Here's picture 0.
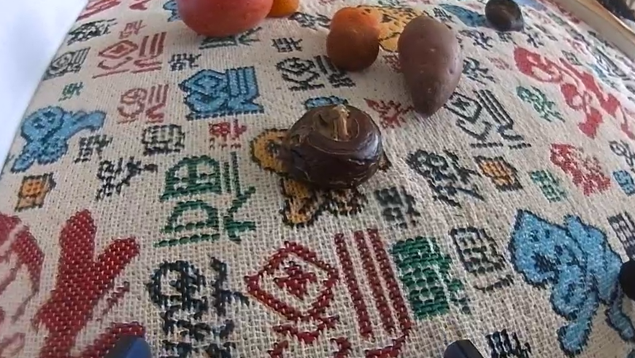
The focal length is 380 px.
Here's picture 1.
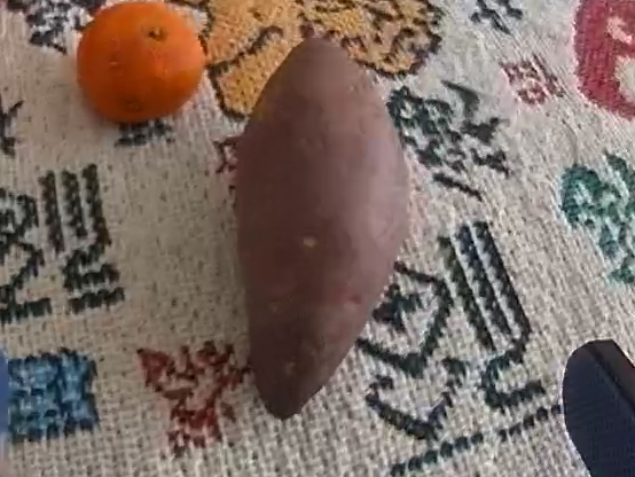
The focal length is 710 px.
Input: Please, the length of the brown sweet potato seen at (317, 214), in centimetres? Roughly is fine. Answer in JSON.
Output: {"answer_cm": 8}
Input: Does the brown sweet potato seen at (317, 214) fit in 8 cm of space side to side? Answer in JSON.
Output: {"answer": true}
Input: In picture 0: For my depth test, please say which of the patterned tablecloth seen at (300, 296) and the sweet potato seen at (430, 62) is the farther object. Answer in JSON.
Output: {"answer": "sweet potato"}
